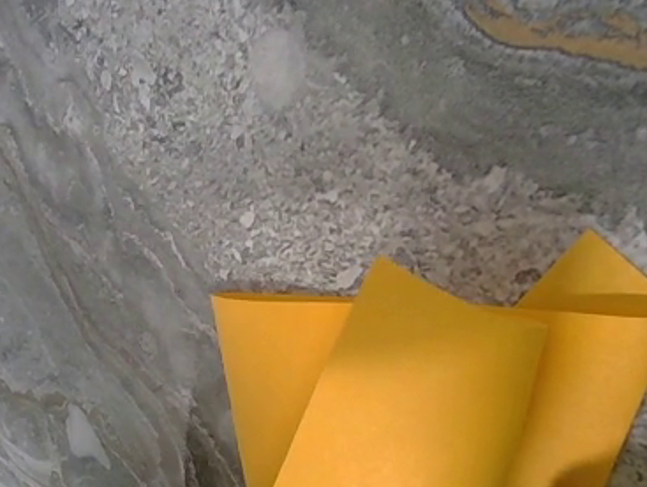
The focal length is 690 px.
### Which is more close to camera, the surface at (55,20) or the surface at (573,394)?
surface at (573,394)

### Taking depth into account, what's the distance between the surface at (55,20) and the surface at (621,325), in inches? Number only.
4.9

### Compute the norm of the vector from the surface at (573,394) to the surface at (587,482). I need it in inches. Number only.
0.5

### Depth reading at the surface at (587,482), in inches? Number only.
3.5

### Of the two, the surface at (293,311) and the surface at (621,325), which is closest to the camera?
surface at (621,325)

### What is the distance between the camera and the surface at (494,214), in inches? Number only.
3.6

